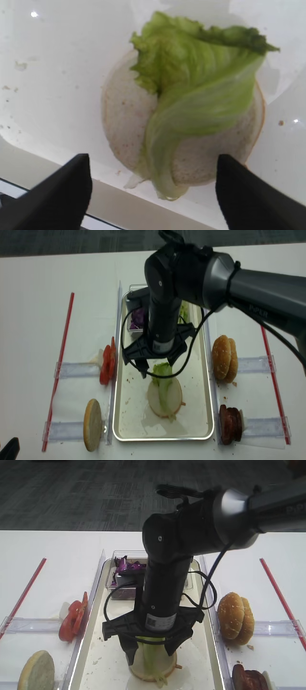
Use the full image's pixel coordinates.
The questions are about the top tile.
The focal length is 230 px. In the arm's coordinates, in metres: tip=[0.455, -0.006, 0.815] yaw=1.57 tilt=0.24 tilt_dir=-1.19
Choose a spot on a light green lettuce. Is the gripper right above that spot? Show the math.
Light green lettuce: pixel (200, 96)
Going straight down, the gripper lands at: (157, 159)
Error right in the picture: about 0.020 m
Error up in the picture: about 0.043 m
Picture right, in the arm's axes = (cos(yaw), sin(yaw)) = (cos(1.57), sin(1.57)) = (0.001, 1.000)
Picture up, in the arm's axes = (-sin(yaw), cos(yaw)) = (-1.000, 0.001)
Move = error right * picture right + error up * picture up = 0.020 * (0.001, 1.000) + 0.043 * (-1.000, 0.001) = (-0.043, 0.020) m
New position = tip + move = (0.455, -0.006) + (-0.043, 0.020) = (0.412, 0.014) m
Distance to move = sqrt((-0.043)^2 + 0.020^2) = 0.047 m
Lined up (within 0.02 m)? 0.047 >= 0.02, so no
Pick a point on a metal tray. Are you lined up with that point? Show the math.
Metal tray: pixel (62, 72)
Going straight down, the gripper lands at: (157, 159)
Error right in the picture: about -0.067 m
Error up in the picture: about 0.036 m
Picture right, in the arm's axes = (cos(yaw), sin(yaw)) = (cos(1.57), sin(1.57)) = (0.001, 1.000)
Picture up, in the arm's axes = (-sin(yaw), cos(yaw)) = (-1.000, 0.001)
Move = error right * picture right + error up * picture up = -0.067 * (0.001, 1.000) + 0.036 * (-1.000, 0.001) = (-0.036, -0.067) m
New position = tip + move = (0.455, -0.006) + (-0.036, -0.067) = (0.419, -0.073) m
Distance to move = sqrt((-0.036)^2 + (-0.067)^2) = 0.076 m
Lined up (within 0.02 m)? 0.076 >= 0.02, so no
